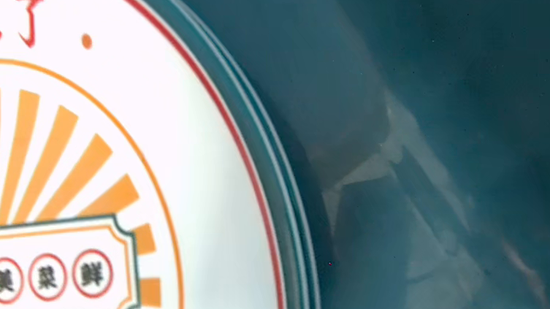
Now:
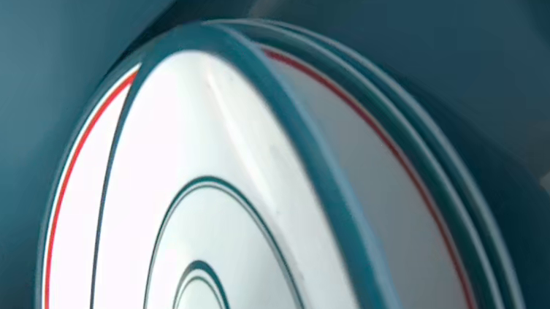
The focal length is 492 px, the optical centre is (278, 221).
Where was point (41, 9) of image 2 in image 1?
out of view
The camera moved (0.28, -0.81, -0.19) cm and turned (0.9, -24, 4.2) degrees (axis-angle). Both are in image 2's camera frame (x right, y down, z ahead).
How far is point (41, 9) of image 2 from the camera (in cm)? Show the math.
Same point in image 1: out of view, so can't triangulate
Estimated depth ≈ 14.0 cm
